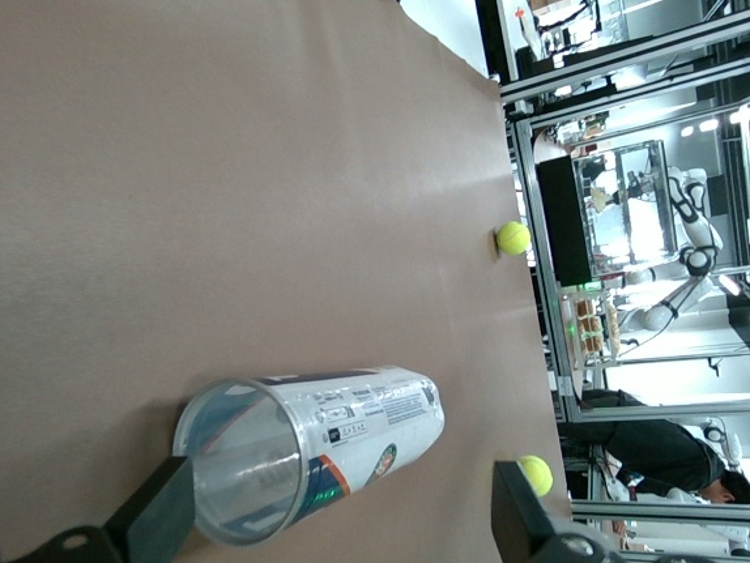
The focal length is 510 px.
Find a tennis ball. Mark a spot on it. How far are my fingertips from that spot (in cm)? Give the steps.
Where the fingertips would meet: pixel (343, 489), depth ~ 16.4 cm
Tennis ball: pixel (511, 237), depth ~ 101.7 cm
Ahead = object depth - fingertip depth = 101.7 - 16.4 = 85.3 cm
Right of the fingertips ~ 28.4 cm
Down from the fingertips ~ -18.5 cm
Total distance = sqrt(ahead**2 + right**2 + down**2) = sqrt(85.3**2 + 28.4**2 + (-18.5)**2) = 91.8 cm
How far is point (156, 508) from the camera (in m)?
0.125
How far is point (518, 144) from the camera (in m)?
1.942
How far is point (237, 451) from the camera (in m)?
0.243
